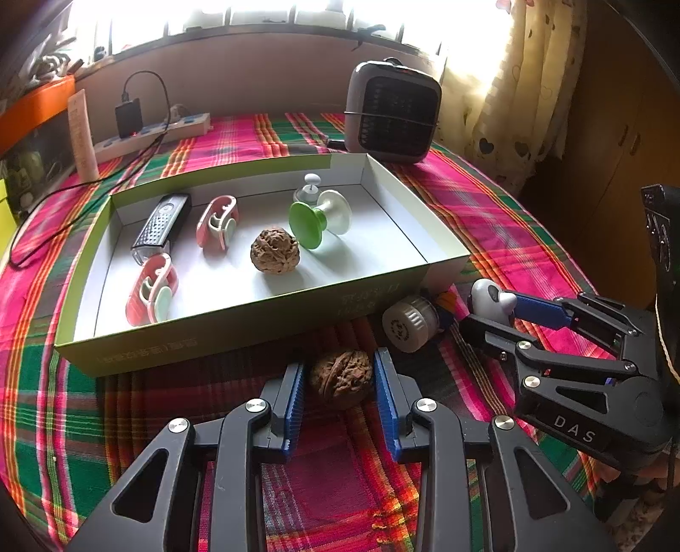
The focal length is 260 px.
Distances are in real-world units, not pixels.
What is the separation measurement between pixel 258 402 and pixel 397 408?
4.7 cm

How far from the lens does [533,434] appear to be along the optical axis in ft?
0.35

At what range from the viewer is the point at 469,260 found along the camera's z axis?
201 millimetres

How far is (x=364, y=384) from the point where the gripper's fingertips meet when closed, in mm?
29

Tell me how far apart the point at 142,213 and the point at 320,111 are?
472mm

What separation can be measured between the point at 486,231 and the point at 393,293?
173 mm

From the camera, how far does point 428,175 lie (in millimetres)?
309

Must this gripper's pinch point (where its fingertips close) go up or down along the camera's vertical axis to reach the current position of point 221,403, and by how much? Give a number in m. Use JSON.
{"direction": "down", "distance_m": 0.019}

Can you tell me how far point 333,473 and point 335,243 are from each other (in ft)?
0.47

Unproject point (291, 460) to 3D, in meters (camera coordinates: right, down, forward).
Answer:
(-0.021, 0.075, 0.095)

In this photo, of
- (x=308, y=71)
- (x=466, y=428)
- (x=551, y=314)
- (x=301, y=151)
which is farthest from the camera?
(x=308, y=71)

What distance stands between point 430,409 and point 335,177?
0.702 feet

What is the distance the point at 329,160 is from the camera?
21.5 cm

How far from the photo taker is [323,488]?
8.8 cm

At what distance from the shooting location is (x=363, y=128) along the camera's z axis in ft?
0.87

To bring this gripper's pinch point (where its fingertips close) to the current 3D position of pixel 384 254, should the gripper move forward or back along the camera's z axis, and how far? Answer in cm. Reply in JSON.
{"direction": "forward", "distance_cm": 5.5}

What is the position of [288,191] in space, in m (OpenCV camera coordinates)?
(-0.046, -0.087, 0.220)

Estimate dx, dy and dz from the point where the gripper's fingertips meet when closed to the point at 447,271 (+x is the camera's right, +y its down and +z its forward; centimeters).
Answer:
(6.5, -4.5, 1.7)

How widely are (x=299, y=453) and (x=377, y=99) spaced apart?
32.8 cm

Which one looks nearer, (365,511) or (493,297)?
(365,511)

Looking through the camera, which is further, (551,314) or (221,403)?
(551,314)

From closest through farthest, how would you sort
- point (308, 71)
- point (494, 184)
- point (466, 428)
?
1. point (466, 428)
2. point (494, 184)
3. point (308, 71)

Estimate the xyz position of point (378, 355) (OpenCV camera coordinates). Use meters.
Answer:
(0.017, 0.030, 0.113)

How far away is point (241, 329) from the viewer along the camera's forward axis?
0.366 feet

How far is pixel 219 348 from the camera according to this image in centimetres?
11.6

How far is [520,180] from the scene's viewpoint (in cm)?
69.0

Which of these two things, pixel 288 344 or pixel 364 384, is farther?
pixel 288 344
